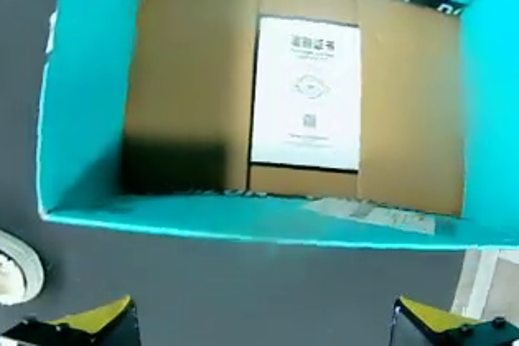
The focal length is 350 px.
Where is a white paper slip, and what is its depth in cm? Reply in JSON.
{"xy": [308, 96], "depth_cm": 35.7}
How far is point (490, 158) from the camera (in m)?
0.315
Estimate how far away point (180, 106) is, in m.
0.352
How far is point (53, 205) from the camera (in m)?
0.216
